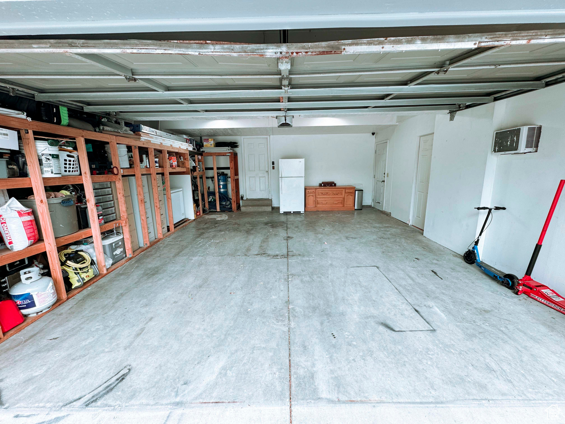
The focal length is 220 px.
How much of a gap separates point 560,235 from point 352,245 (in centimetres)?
245

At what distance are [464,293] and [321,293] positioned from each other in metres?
1.66

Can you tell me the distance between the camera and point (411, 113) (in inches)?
145

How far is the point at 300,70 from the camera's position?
208cm

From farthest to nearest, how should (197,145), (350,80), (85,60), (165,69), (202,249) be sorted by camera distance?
(197,145) → (202,249) → (350,80) → (165,69) → (85,60)

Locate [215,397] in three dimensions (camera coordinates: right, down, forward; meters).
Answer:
(-0.45, 1.24, 1.46)

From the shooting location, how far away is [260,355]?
1766 mm

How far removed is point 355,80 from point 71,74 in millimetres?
2777

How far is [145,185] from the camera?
4109mm

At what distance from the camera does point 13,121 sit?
203cm

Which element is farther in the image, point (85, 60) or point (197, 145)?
point (197, 145)

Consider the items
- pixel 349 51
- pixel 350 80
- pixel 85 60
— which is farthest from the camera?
pixel 350 80

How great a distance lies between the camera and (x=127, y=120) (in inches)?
165

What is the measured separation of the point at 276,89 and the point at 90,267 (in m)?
3.36

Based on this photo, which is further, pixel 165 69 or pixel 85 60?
pixel 165 69

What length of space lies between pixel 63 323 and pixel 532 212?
528 cm

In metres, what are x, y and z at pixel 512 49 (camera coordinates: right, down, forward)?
(1.76, -1.24, 1.67)

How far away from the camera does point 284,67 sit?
1693 mm

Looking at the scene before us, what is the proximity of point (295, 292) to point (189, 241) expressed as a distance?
284cm

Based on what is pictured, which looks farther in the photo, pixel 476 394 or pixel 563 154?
pixel 563 154

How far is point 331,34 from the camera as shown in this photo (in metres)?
1.60

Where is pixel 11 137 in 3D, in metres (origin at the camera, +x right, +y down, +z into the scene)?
(-2.54, -0.70, 2.05)

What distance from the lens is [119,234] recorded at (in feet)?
11.7
